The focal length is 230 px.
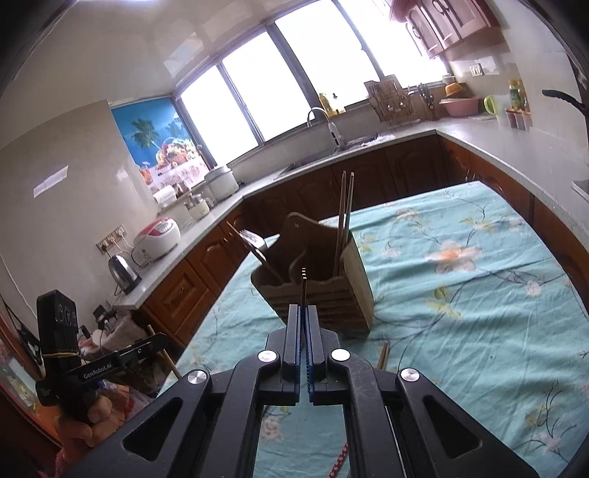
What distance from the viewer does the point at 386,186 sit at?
4.288 feet

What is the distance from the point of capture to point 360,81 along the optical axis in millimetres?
1476

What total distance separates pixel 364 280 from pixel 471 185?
1.562ft

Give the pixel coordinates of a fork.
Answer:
(303,285)

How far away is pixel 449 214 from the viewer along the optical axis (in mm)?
434

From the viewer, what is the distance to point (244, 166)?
211.7cm

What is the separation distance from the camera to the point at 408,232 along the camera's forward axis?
0.46m

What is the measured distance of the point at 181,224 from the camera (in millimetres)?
1688

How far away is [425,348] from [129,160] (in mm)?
2043

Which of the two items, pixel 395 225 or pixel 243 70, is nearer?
pixel 395 225

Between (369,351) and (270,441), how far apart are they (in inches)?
7.37

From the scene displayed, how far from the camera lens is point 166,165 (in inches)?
69.97

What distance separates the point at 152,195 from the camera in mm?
1518

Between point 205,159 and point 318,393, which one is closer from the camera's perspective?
point 318,393

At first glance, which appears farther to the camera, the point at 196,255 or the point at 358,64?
the point at 358,64

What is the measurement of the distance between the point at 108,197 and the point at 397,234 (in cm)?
174.5

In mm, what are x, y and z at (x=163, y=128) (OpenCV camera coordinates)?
(-1381, -1261, 1744)

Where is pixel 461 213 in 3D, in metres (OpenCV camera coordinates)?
(0.368, -0.088, 0.414)
